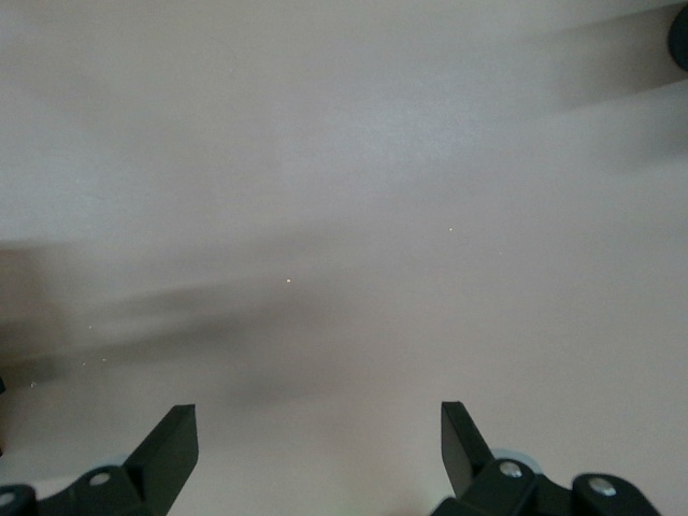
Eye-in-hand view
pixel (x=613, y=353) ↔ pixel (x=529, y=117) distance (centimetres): 38.0
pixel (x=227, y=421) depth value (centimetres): 65.8
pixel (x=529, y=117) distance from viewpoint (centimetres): 56.8
